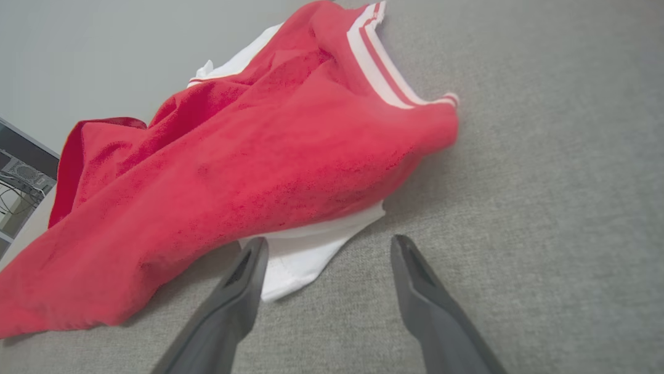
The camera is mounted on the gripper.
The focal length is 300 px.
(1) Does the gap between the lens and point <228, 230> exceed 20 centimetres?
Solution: No
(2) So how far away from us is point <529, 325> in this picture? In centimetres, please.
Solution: 8.7 centimetres
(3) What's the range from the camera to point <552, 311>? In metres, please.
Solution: 0.086 metres
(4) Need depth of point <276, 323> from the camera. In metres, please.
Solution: 0.124 metres
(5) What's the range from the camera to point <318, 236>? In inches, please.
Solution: 5.2 inches
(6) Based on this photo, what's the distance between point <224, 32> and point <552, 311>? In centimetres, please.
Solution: 73.6 centimetres
